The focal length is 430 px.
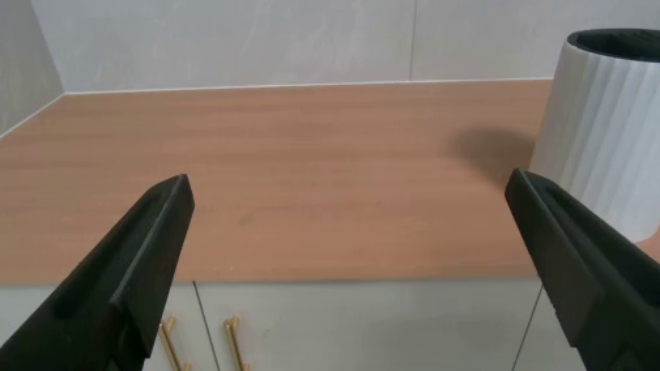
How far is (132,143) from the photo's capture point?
0.70 meters

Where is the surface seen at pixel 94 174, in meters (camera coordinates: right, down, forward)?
(-0.347, -0.016, 0.613)

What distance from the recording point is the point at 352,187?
0.57 m

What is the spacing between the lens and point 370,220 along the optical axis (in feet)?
1.66

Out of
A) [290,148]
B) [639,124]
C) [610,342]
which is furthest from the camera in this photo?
[290,148]

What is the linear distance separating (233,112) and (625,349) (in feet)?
2.61

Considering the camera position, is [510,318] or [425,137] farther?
[425,137]

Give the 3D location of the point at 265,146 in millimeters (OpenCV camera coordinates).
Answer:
(-103, -62, 684)

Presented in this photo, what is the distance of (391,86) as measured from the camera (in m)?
0.93

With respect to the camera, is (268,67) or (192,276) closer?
(192,276)

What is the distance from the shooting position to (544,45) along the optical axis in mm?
920

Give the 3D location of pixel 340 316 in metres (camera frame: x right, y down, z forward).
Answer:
(0.012, 0.149, 0.474)

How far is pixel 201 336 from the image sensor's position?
489 millimetres

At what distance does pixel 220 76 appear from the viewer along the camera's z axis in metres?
0.93

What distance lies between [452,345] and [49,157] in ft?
2.17

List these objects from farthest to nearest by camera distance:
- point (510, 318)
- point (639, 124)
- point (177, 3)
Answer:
point (177, 3) → point (510, 318) → point (639, 124)

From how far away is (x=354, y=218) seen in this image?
510mm

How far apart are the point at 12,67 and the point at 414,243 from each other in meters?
0.81

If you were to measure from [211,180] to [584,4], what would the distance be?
32.57 inches

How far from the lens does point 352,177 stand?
59.6 centimetres

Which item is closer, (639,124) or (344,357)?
(639,124)

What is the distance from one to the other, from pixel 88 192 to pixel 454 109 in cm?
63.9

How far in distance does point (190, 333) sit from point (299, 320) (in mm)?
132
